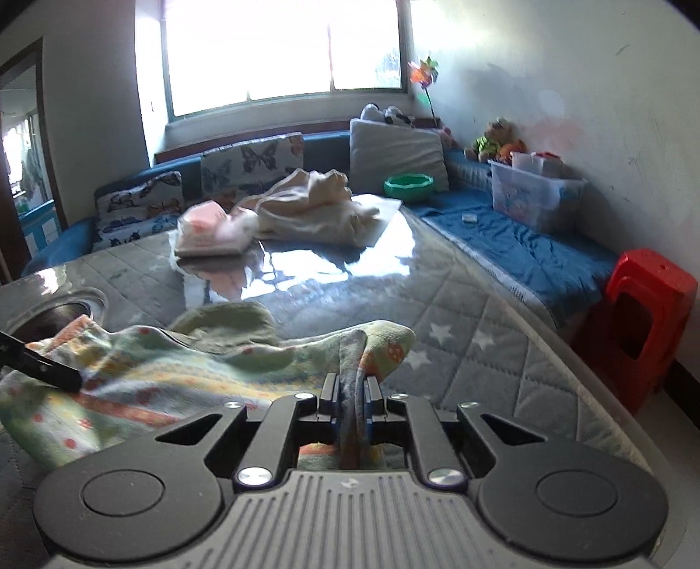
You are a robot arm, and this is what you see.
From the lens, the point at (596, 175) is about one thousand thirty-four millimetres away.
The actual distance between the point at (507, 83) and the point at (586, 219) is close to eight hundred ninety millimetres.
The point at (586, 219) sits one thousand one hundred fifty-eight millimetres from the camera.
